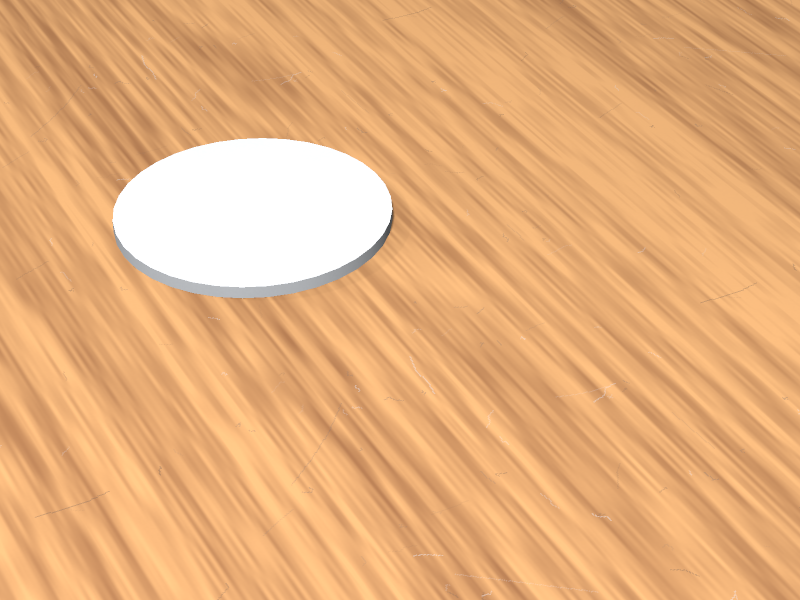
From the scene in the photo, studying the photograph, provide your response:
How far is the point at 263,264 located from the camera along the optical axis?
64.8 cm

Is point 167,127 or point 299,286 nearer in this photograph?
point 299,286

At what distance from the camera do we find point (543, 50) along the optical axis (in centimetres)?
77.0

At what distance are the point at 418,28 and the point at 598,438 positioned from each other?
0.821ft

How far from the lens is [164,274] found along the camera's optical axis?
0.644 meters

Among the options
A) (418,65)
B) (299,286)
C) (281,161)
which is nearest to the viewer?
(299,286)

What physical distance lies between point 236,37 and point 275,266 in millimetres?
160

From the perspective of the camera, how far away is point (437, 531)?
1.808ft

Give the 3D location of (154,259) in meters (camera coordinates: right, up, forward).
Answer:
(-0.076, 0.013, 0.651)

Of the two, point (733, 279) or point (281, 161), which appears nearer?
point (733, 279)

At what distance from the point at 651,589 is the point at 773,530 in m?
0.041

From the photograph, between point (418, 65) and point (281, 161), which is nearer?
point (281, 161)

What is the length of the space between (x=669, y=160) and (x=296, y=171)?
0.125 m

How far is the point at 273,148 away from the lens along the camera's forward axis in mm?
705

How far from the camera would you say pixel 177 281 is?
0.643m

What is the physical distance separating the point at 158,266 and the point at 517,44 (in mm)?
191

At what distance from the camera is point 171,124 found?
2.386 feet

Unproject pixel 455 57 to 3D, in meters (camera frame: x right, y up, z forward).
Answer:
(0.020, 0.088, 0.766)

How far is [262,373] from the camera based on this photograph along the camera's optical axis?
0.609 m

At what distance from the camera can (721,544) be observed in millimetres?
546

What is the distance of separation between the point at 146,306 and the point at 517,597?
16.7 cm

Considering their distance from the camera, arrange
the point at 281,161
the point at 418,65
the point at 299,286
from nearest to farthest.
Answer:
1. the point at 299,286
2. the point at 281,161
3. the point at 418,65

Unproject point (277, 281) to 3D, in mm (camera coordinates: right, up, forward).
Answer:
(-37, 6, 640)
